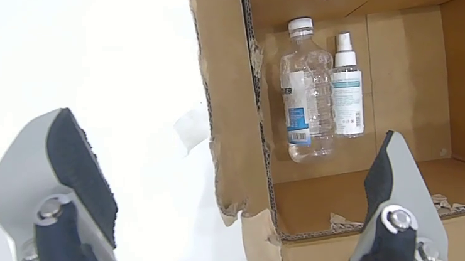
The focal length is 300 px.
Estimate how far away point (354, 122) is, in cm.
38.0
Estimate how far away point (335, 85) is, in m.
0.382
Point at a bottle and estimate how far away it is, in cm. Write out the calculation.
Location: (306, 67)
Opposite edges: (281, 90), (330, 89)
Span in the image = sqrt((330 - 281)**2 + (90 - 89)**2) = 49 px
Actual span ~ 6.4 cm
Distance = focal length * actual span / span in the image = 300 * 6.4 / 49 = 39.2 cm
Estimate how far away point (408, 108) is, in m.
0.434
